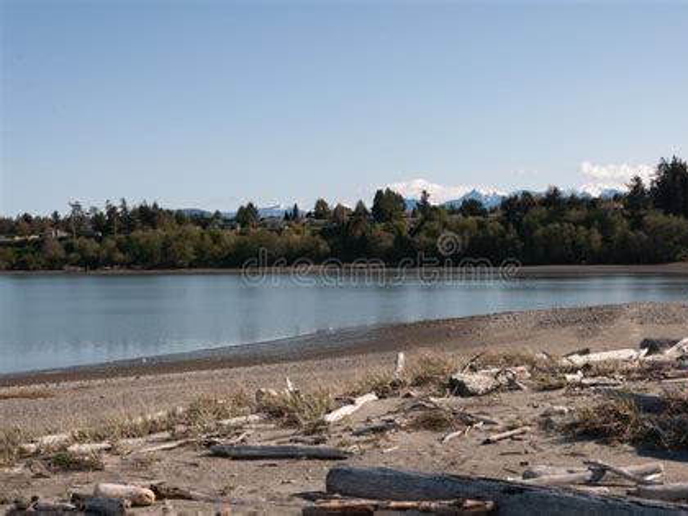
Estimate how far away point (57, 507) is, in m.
8.406
